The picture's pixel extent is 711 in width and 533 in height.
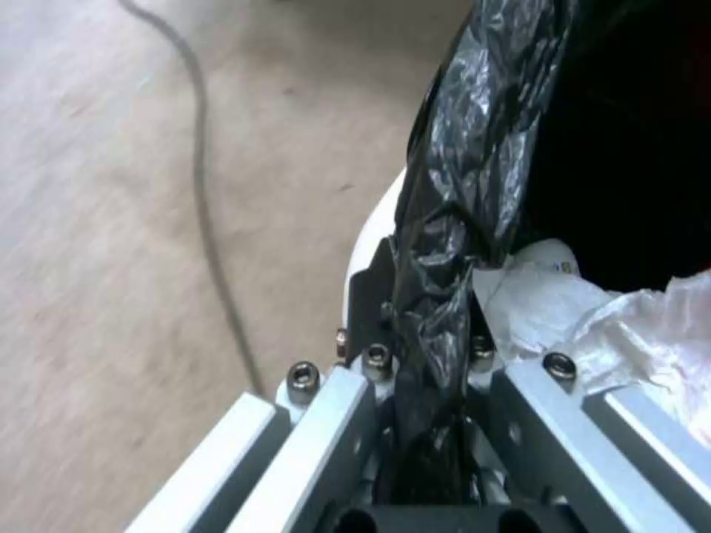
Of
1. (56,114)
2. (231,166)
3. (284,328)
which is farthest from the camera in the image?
(56,114)

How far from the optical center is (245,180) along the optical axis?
0.453 metres

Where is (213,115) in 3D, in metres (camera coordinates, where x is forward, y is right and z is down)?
(0.512, -0.200, -0.164)

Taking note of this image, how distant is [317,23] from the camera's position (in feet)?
1.809

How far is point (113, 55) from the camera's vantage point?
61.9cm

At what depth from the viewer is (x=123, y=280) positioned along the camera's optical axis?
42.6 centimetres

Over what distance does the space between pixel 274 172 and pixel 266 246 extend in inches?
3.29

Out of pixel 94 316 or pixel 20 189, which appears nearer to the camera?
pixel 94 316

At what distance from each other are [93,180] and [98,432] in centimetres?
28.2

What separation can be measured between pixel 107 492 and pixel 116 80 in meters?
0.494

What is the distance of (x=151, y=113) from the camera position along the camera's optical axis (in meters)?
0.539

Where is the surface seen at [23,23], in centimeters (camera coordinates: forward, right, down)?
(71.8, -66.5, -37.0)

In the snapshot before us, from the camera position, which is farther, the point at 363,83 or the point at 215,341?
the point at 363,83

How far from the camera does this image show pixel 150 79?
1.878ft

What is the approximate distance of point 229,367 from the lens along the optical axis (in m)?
0.361

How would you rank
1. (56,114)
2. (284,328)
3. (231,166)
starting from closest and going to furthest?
(284,328) < (231,166) < (56,114)

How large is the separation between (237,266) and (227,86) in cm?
24.5

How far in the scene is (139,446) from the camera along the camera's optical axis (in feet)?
1.132

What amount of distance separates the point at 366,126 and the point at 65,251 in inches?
15.98

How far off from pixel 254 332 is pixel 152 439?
0.122m

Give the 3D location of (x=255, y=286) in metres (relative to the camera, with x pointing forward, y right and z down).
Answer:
(0.390, -0.107, 0.015)

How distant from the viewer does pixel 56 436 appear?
14.31 inches

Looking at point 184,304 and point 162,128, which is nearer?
point 184,304
